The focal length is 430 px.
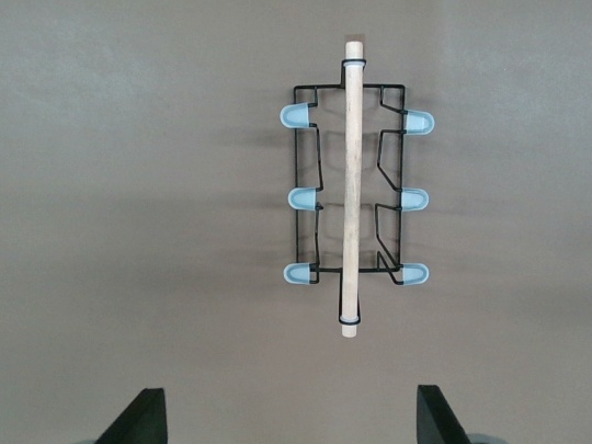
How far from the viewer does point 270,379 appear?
0.586 m

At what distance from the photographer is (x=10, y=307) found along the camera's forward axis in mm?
605

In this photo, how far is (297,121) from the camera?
37.2cm

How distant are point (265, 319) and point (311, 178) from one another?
19.9cm

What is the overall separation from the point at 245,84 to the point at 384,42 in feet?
0.565

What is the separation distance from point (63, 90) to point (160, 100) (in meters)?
0.124

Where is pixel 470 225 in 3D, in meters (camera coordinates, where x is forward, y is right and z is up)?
(0.521, 0.220, -0.004)

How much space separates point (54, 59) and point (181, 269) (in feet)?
0.982

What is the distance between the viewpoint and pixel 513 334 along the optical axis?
21.22 inches

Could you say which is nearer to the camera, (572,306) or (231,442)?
(572,306)

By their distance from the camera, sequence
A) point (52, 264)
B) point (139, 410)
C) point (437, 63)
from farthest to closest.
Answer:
point (52, 264)
point (437, 63)
point (139, 410)

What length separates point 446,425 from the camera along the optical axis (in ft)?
0.380

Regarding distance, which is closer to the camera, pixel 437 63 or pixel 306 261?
pixel 437 63

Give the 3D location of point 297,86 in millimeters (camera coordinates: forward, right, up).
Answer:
(514, 3, 163)

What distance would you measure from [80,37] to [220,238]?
0.294m

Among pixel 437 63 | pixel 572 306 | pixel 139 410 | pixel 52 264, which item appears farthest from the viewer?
pixel 52 264

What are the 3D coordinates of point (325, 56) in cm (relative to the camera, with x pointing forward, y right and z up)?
(50.5, 3.5, 19.5)

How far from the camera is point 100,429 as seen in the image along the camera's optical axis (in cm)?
62.6

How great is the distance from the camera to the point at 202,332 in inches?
22.96

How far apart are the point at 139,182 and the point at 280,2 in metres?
0.278

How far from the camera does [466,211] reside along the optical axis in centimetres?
51.9

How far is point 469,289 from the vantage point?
1.756 feet

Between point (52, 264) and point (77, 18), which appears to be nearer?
point (77, 18)
